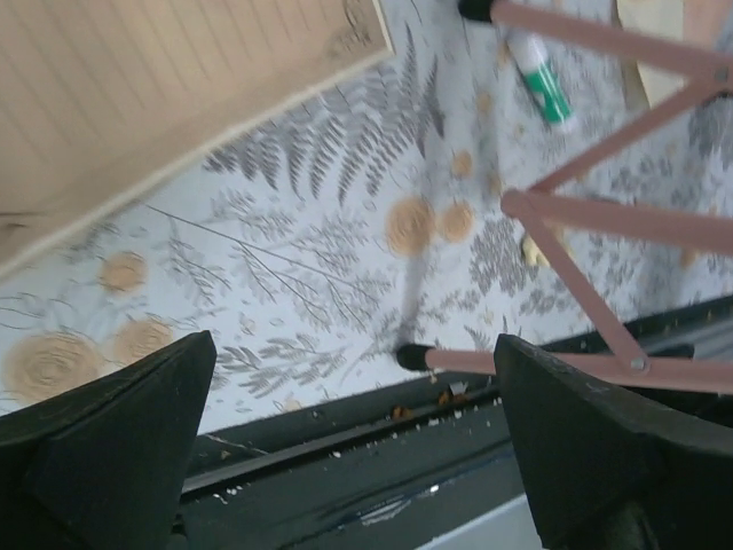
end effector to the glue stick axial (centimetres): 23.6
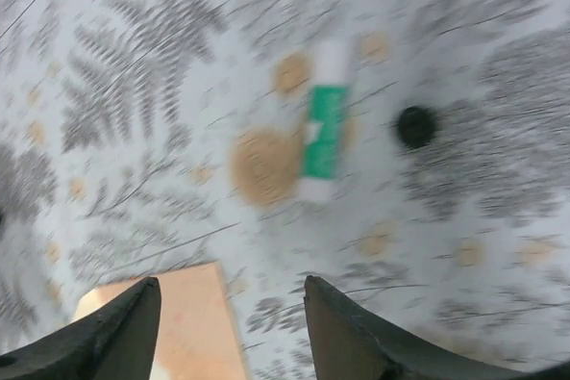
end effector to the glue stick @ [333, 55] axial (centimetres): 13.4
